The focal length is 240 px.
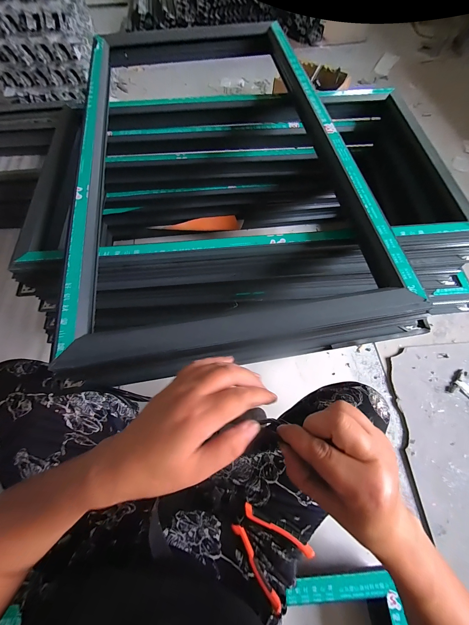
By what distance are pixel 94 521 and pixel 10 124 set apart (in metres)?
1.985

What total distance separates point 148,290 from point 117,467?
0.409m

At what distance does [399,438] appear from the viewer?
790mm

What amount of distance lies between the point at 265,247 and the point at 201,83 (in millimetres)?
1944

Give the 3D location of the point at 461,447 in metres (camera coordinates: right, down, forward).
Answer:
(0.756, 0.451, 0.788)

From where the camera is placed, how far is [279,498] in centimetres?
39.7

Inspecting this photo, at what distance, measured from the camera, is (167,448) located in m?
0.180

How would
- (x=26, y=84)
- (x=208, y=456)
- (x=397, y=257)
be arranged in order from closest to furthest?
(x=208, y=456)
(x=397, y=257)
(x=26, y=84)

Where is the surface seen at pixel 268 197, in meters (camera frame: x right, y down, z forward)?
(0.135, -0.462, 0.951)

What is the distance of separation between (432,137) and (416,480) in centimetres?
183.0

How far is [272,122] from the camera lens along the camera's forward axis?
27.92 inches

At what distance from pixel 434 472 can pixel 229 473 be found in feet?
2.425

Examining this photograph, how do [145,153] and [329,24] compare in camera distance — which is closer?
[145,153]

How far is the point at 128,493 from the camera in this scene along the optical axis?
179 millimetres

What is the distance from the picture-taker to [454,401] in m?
0.839

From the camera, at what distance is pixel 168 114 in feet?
2.281

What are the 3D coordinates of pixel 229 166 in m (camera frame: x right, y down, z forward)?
(-0.017, -0.516, 0.838)

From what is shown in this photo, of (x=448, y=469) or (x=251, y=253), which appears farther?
(x=448, y=469)

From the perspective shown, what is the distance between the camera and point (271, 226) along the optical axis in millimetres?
1081

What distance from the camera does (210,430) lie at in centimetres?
18.8

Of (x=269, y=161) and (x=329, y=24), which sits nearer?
(x=269, y=161)

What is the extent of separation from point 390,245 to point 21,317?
53.65 inches

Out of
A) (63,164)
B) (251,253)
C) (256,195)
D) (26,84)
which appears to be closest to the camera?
(251,253)
